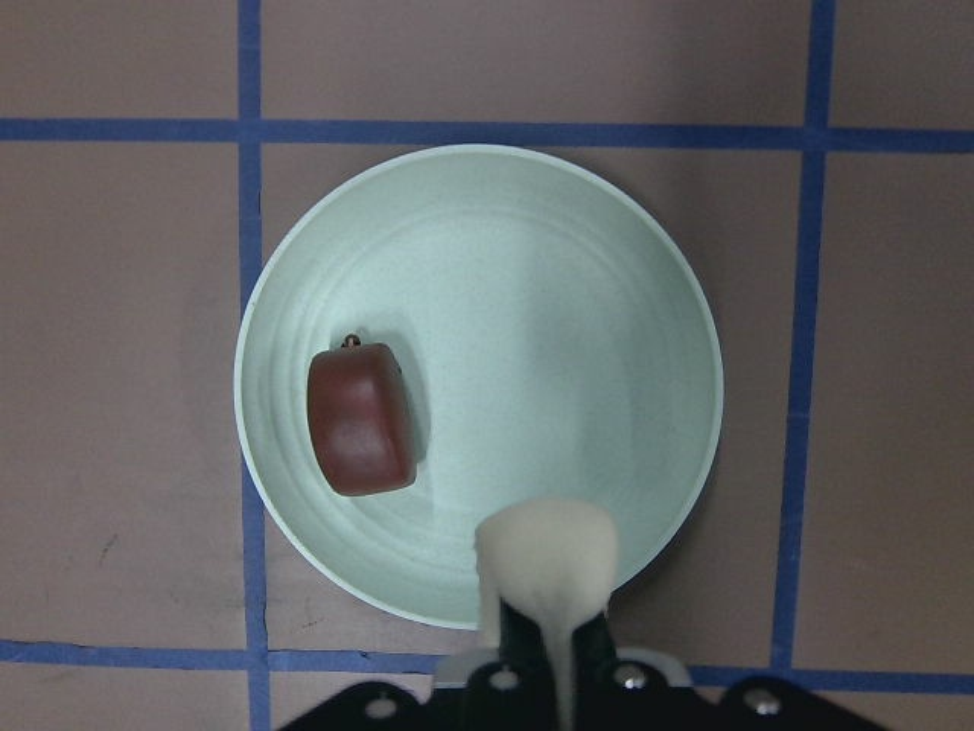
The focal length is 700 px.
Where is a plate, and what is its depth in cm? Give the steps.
Position in the image: (539, 311)
Edges: (242, 450), (709, 310)
Apparent size = sqrt((709 - 242)^2 + (450 - 310)^2) = 488 px
True size ≈ 19.7 cm
Depth = focal length * true size / apparent size = 700 * 19.7 / 488 = 28.3 cm
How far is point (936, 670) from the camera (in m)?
0.316
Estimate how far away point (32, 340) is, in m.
0.315
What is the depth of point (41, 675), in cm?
33.2
